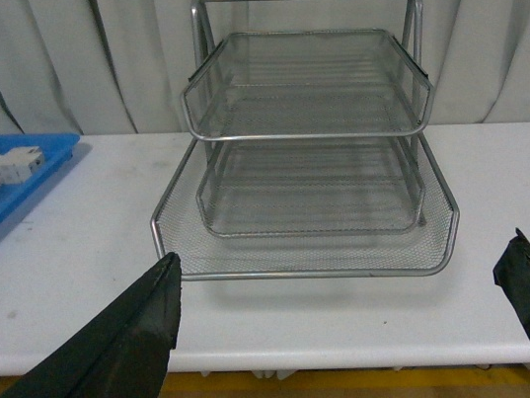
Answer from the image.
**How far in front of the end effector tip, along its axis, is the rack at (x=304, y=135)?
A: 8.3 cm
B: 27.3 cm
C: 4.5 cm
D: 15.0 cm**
B

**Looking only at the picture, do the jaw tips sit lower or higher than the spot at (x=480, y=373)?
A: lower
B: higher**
B

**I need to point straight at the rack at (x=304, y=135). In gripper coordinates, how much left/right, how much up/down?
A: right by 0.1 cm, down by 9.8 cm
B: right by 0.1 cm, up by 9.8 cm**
A

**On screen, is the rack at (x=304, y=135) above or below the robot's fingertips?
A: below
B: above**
B

